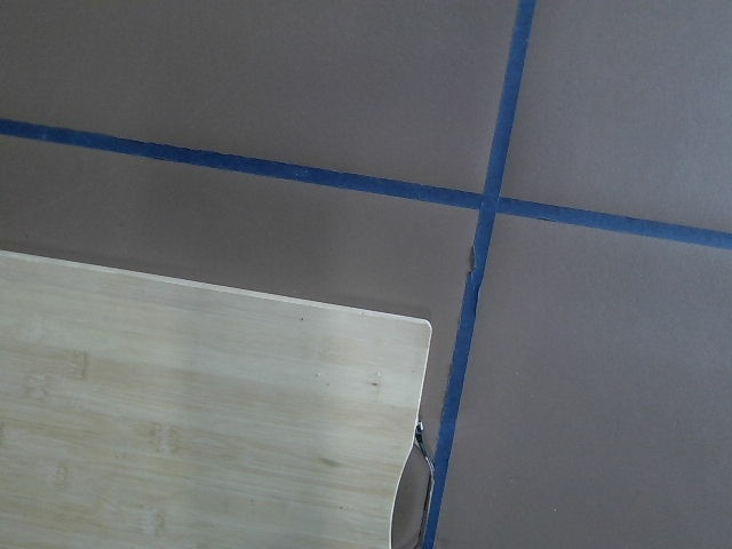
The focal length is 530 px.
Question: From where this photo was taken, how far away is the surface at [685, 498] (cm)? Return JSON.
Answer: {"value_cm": 34.9}

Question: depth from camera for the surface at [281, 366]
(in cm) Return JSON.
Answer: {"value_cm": 33.6}

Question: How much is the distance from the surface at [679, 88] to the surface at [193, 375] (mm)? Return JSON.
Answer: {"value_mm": 354}

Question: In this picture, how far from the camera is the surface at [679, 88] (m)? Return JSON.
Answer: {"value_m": 0.326}

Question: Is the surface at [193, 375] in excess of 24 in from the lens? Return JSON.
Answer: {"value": false}

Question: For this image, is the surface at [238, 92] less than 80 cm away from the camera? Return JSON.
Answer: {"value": true}

